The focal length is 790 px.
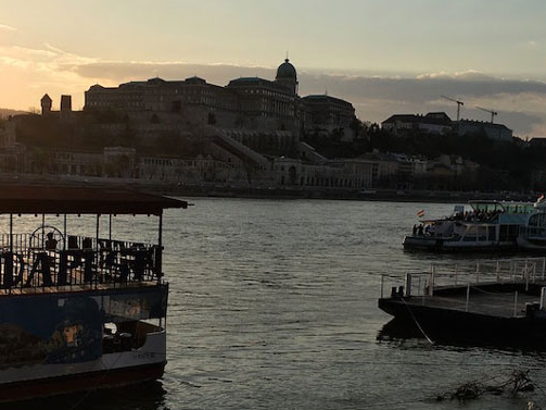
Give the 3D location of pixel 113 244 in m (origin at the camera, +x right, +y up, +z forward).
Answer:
(-4.14, -1.02, 20.34)

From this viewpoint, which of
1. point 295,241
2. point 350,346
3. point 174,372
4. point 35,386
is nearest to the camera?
point 35,386

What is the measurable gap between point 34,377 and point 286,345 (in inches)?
426

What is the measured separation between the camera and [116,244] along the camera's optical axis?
65.9 feet

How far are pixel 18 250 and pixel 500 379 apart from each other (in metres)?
13.7

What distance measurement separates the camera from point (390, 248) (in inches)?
2789

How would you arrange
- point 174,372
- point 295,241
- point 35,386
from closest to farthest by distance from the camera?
point 35,386 < point 174,372 < point 295,241

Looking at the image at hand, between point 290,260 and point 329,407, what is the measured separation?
119 ft

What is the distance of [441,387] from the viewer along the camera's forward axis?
2152 cm

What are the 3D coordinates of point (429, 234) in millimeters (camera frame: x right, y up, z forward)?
(14157, -2680, 72992)

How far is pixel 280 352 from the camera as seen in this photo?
981 inches

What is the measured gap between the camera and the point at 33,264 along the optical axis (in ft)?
58.2

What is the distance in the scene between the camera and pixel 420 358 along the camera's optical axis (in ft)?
81.8

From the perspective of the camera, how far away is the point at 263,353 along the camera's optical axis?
2456 centimetres

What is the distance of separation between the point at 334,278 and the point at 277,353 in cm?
2128

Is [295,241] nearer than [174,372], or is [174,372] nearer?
[174,372]

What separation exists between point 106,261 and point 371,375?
841 centimetres

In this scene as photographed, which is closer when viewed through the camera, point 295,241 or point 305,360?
point 305,360

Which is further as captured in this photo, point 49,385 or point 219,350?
point 219,350

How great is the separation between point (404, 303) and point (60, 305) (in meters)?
14.5

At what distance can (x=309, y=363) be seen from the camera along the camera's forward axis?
23.6 meters

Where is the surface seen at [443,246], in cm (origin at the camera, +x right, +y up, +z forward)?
(1500, -366, 7096)

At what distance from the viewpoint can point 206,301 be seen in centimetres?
3435
